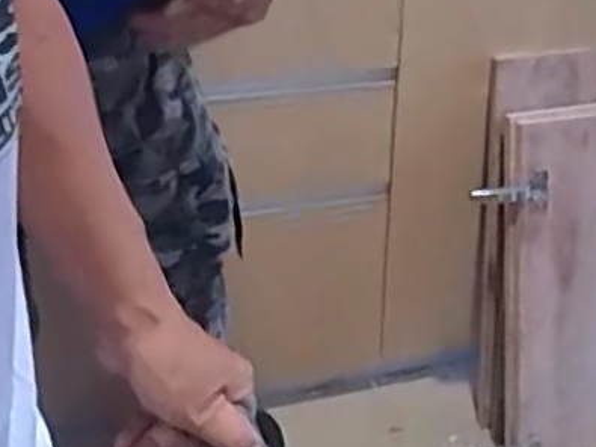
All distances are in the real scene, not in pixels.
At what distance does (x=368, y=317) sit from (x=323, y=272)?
13.0cm

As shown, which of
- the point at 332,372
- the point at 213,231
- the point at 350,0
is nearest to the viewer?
the point at 213,231

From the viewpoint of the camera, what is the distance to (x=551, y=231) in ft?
4.136

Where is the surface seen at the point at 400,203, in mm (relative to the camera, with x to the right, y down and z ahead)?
(158, -31, 1355)

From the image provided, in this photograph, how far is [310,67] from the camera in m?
1.202

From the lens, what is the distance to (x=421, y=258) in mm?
1439

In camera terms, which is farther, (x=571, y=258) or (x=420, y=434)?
(x=420, y=434)

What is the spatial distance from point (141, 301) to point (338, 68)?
2.391 feet

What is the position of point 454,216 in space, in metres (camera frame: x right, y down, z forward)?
(0.244, -0.010, 1.359)

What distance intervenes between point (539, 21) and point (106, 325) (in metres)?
0.912

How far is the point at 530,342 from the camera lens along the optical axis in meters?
1.313

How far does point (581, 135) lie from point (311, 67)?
1.287 ft

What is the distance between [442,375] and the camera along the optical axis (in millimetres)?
1580

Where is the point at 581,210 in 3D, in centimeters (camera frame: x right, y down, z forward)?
(41.3, -1.7, 125.0)

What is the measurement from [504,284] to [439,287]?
6.45 inches

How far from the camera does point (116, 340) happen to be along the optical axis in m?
0.552

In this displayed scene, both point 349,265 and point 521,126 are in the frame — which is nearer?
point 521,126

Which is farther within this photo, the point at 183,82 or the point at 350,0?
the point at 350,0

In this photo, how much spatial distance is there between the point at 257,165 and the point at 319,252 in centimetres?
22.6

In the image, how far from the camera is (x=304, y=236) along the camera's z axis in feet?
4.636

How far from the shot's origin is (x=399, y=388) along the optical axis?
1558 mm

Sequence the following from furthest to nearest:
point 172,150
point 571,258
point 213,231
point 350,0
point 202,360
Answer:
1. point 571,258
2. point 350,0
3. point 213,231
4. point 172,150
5. point 202,360

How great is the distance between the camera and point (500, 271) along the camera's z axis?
4.400 ft
